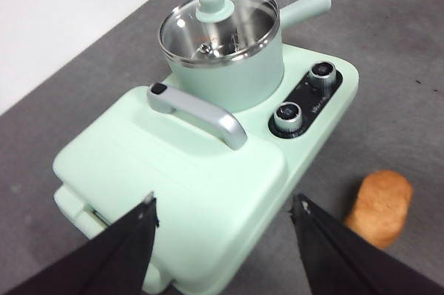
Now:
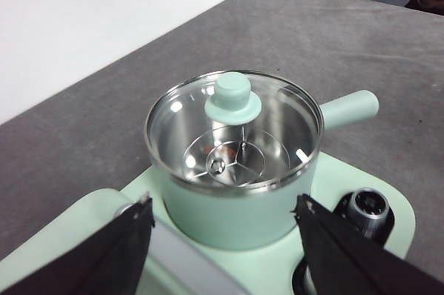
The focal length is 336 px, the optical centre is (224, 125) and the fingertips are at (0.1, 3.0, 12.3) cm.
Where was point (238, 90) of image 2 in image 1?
out of view
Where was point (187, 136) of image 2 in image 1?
[193, 45]
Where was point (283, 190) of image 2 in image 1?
[253, 59]
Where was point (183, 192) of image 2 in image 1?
[190, 72]
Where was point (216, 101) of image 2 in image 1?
[202, 9]
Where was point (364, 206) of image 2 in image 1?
[318, 72]
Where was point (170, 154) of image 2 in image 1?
[180, 55]
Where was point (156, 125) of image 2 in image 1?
[167, 34]
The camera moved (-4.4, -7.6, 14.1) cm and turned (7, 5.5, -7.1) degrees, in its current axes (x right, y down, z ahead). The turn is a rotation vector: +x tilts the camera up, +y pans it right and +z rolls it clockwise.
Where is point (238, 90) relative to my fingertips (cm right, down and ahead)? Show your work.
Same point in image 1: out of view, so can't triangulate
Depth by eye ≈ 27.3 cm
Right of the camera = (x - centre x) × depth / focal length = (238 - 224) × 27.3 / 336 = 1.1 cm
Down from the camera = (y - centre y) × depth / focal length = (90 - 125) × 27.3 / 336 = -2.8 cm
From the fingertips = (right, down, depth) - fingertips = (1.1, -2.8, 27.3) - (0.1, 3.0, 12.3) = (1.0, -5.8, 15.0) cm
Would the fingertips close on that exact spot? no
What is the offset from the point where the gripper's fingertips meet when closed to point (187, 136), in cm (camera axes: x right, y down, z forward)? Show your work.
Same point in image 1: (193, 45)
Lens distortion: small
Corrected for the turn = (193, 45) rotated by (-7, -5.5, 7.1) degrees = (169, 81)
Disparity in y = 81 - 136 = -55 px
Pixels from centre = 81 - 125 = -44 px
Depth = (focal length × move down - pixels from centre × move ahead) / disparity = (336 × (-7.6) - (-44) × 14.1) / (-55) = (-2553.6 - (-620.4)) / (-55) = -1933.2 / (-55) = 35.1 cm
Right of the camera = (x - centre x) × depth / focal length = (187 - 224) × 35.1 / 336 = -3.9 cm
Down from the camera = (y - centre y) × depth / focal length = (136 - 125) × 35.1 / 336 = 1.1 cm
From the fingertips = (right, down, depth) - fingertips = (-3.9, 1.1, 35.1) - (0.1, 3.0, 12.3) = (-4.0, -1.9, 22.8) cm
Would the fingertips close on that exact spot? no
